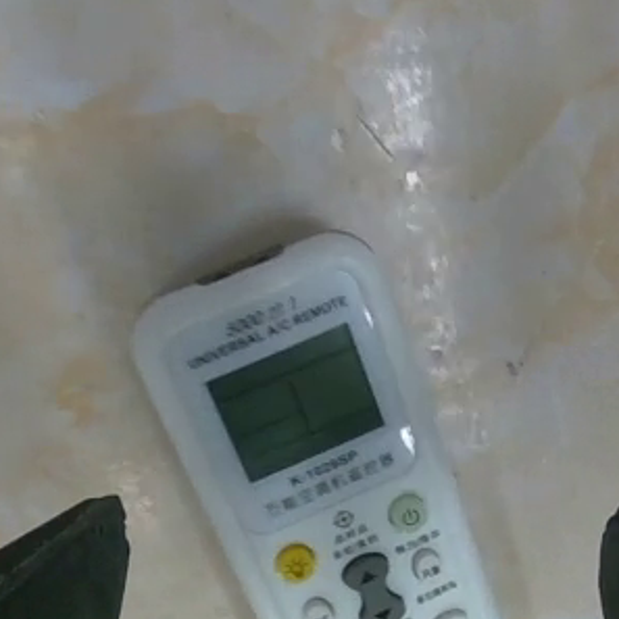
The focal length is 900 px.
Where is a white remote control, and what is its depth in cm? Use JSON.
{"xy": [330, 507], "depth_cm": 18.4}
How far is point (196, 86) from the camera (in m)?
0.172
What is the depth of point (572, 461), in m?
0.220
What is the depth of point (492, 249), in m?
0.197
